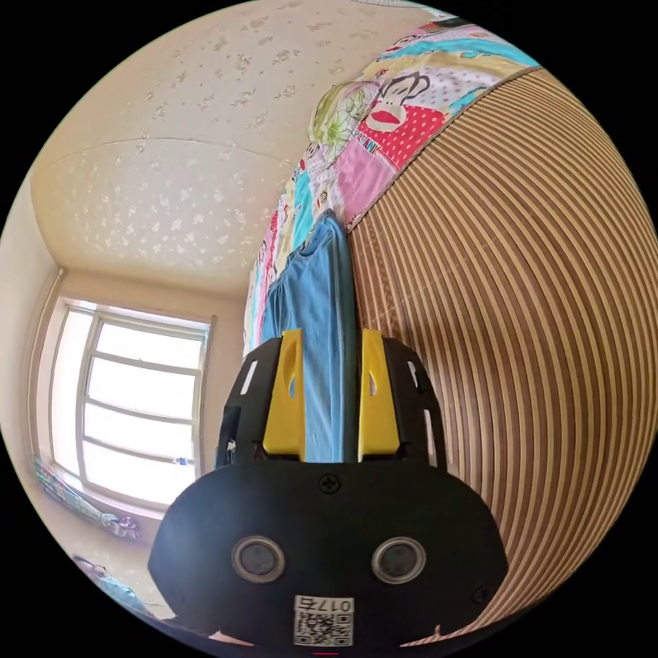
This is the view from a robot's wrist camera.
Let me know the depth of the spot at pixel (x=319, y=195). roughly 431 millimeters
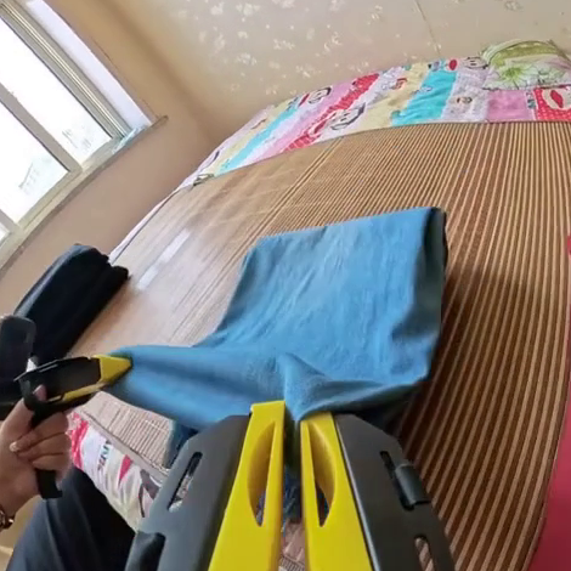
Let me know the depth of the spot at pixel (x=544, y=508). roughly 154 millimeters
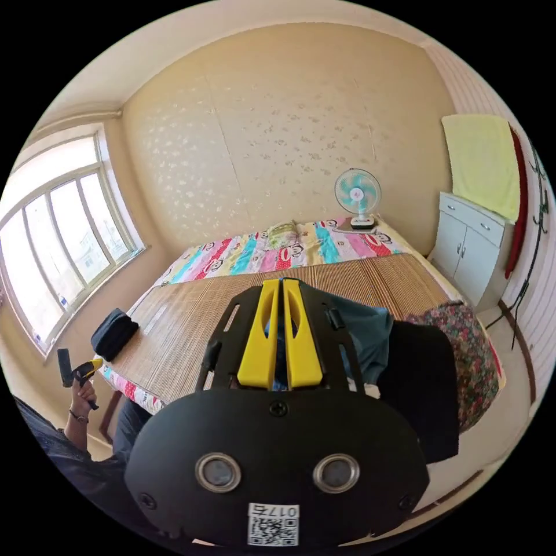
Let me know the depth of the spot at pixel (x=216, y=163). roughly 1303 millimeters
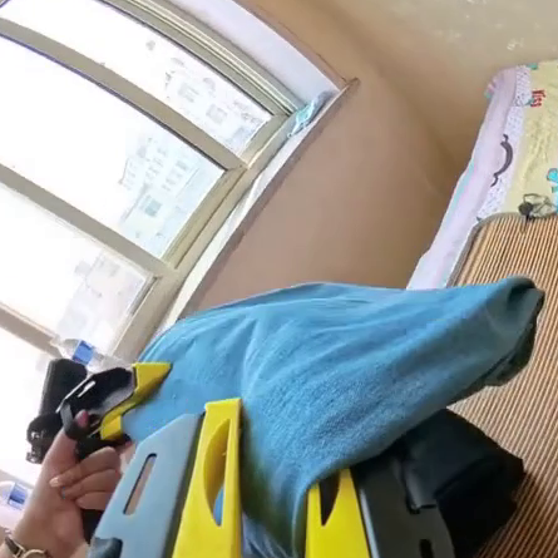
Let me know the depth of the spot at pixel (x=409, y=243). roughly 1306 millimeters
